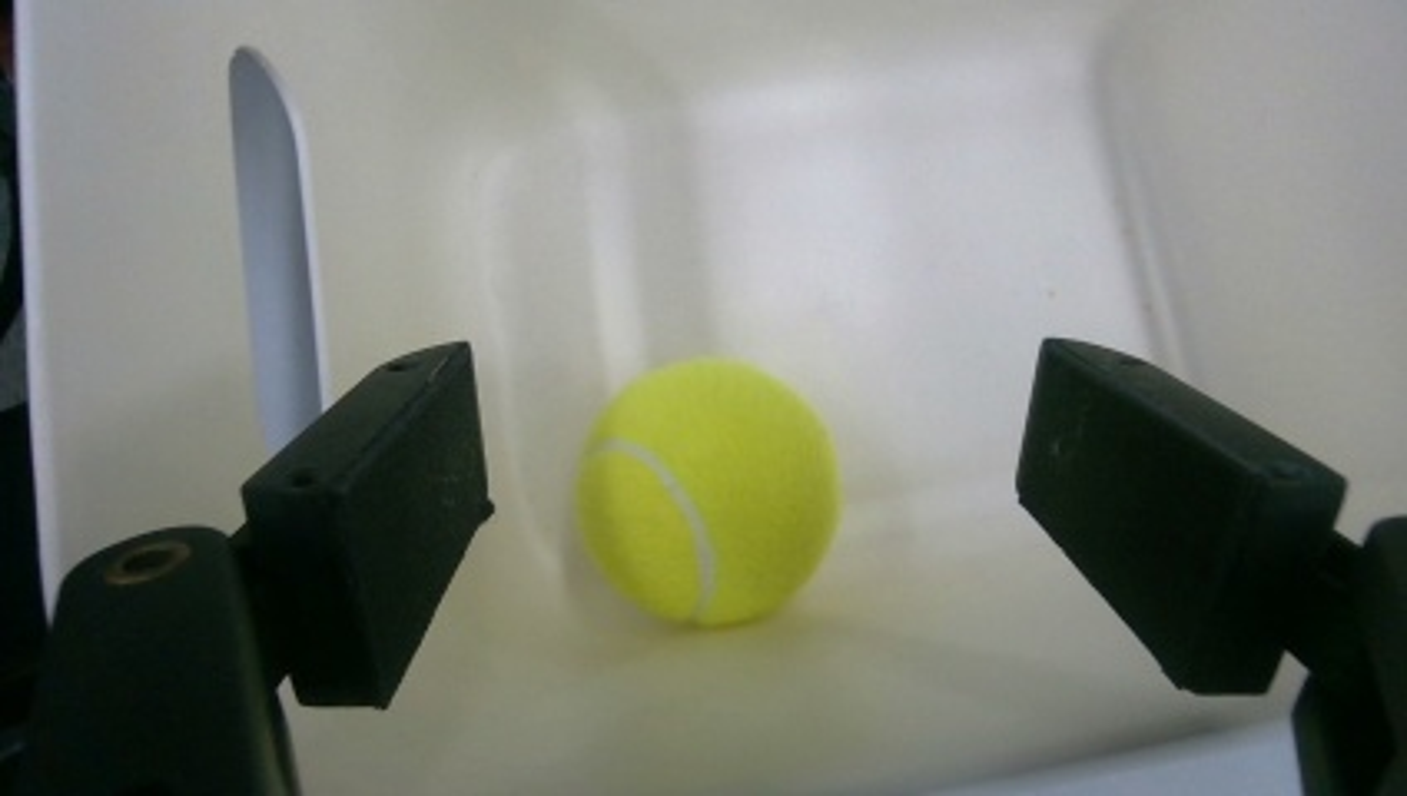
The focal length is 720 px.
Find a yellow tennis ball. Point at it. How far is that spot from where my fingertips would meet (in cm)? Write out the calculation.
Where the fingertips would meet: pixel (759, 439), depth ≈ 11.2 cm
Yellow tennis ball: pixel (708, 492), depth ≈ 18.8 cm
Forward = object depth - fingertip depth = 18.8 - 11.2 = 7.6 cm
Right of the fingertips ≈ -0.7 cm
Down from the fingertips ≈ 1.8 cm
Distance = √(forward² + right² + down²) = √(7.6² + (-0.7)² + 1.8²) = 7.8 cm
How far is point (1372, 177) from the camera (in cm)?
18.2
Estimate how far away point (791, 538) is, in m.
0.19
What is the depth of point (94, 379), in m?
0.09
